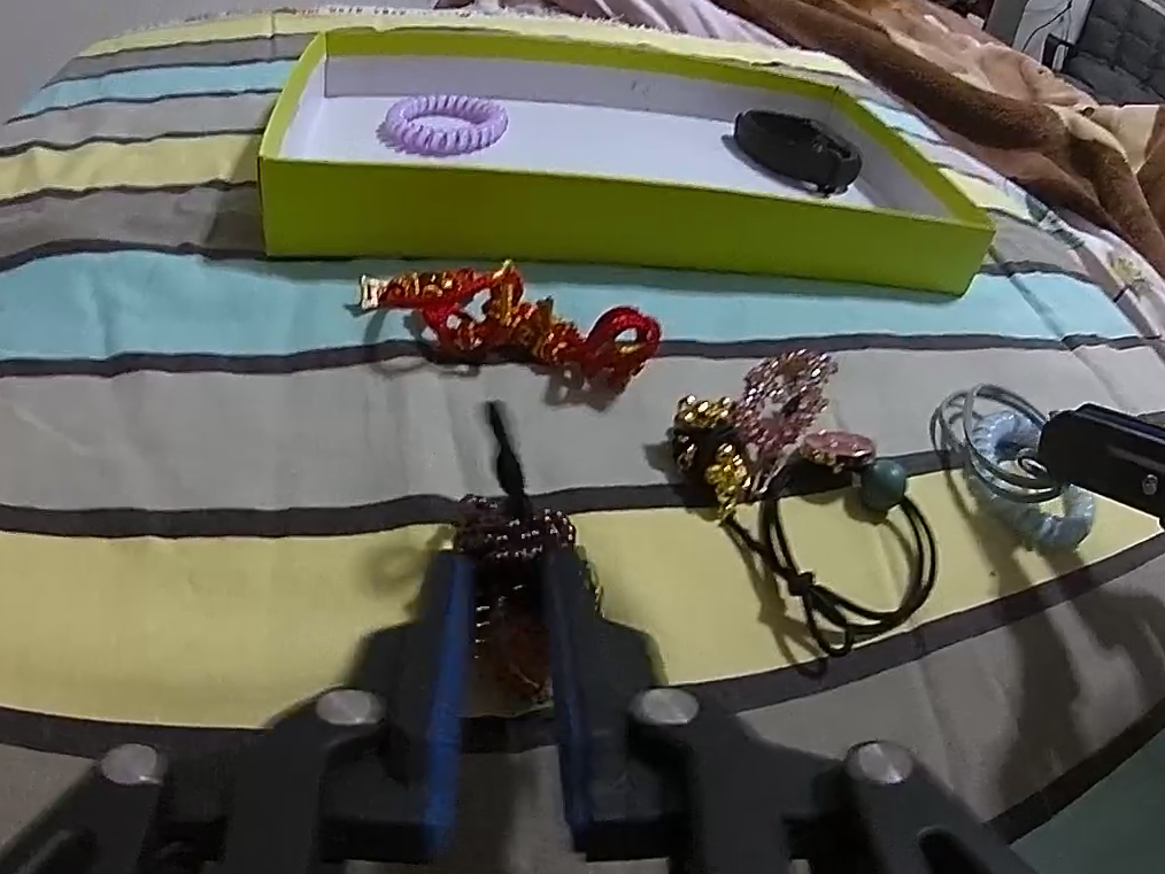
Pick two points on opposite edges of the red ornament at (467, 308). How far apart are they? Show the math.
Actual size ≈ 8.6 cm
Endpoints: (361, 288), (659, 345)
Apparent size = √((659 − 361)² + (345 − 288)²) = 303 px
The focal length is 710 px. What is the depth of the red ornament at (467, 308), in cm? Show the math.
Distance = focal length × actual size ÷ apparent size = 710 × 8.6 ÷ 303 = 20.2 cm
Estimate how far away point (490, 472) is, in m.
0.164
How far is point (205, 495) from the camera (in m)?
0.149
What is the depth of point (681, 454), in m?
0.169
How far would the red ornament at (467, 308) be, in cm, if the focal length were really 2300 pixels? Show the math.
Distance = focal length × actual size ÷ apparent size = 2300 × 8.6 ÷ 303 = 65.3 cm
